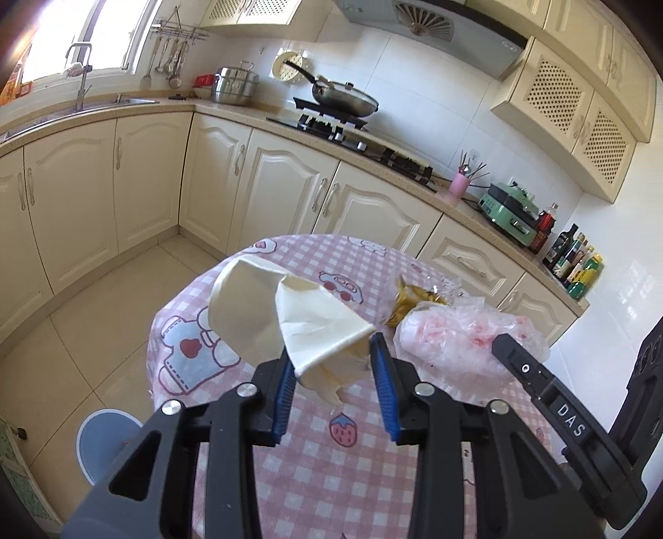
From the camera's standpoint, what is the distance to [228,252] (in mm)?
1251

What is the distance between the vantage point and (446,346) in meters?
0.175

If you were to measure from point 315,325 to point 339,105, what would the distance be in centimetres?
113.5

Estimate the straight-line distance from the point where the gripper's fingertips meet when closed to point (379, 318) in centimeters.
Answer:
20.8

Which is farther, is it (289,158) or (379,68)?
(379,68)

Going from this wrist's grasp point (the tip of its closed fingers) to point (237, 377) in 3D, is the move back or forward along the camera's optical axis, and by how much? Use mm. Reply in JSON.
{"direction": "forward", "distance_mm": 66}

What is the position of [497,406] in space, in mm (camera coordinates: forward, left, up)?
(63, -54, -42)

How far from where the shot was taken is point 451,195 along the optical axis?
41.43 inches

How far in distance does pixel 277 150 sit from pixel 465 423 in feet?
3.380

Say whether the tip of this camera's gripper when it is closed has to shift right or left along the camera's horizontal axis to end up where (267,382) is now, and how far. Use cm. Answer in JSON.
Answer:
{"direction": "left", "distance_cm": 2.3}

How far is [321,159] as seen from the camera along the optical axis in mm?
863

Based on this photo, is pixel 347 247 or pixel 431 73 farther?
pixel 431 73

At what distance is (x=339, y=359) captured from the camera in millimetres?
114

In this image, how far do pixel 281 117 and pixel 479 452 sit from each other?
1517 mm

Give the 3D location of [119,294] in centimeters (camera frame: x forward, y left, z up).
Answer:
(87.7, 99.4, -8.0)

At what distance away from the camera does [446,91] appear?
99.3 cm

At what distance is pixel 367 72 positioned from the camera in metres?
1.078

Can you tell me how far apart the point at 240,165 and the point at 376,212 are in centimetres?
62.0

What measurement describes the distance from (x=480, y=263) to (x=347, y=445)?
863mm

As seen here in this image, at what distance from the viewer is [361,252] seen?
0.445 m

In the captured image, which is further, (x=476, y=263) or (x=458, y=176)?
(x=458, y=176)

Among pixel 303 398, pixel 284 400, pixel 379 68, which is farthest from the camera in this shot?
pixel 379 68

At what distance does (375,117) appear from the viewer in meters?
1.198

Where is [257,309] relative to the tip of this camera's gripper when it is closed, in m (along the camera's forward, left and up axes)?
(0.006, 0.042, 0.016)

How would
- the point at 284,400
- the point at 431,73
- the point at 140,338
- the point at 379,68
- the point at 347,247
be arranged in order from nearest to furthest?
the point at 284,400, the point at 347,247, the point at 140,338, the point at 431,73, the point at 379,68

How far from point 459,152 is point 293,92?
1034 mm

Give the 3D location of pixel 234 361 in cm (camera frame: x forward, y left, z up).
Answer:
(20.7, 8.8, -7.5)
